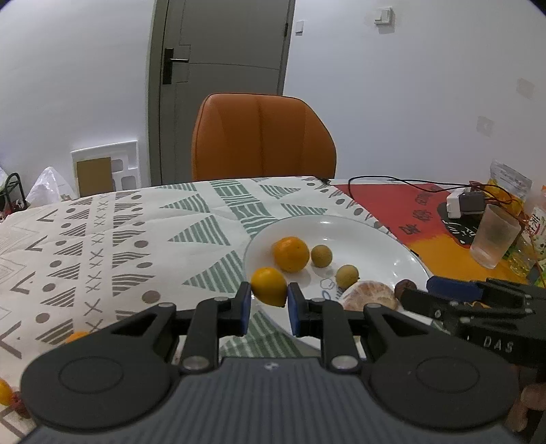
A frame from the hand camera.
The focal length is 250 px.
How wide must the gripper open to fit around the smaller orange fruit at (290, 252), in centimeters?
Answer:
Best guess: 3.8 centimeters.
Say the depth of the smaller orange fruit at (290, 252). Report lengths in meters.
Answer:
Estimated at 0.265 meters.
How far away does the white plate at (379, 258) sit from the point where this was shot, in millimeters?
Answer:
Estimated at 297 millimeters.
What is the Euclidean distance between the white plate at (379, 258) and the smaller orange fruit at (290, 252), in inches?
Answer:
Approximately 4.7 inches.
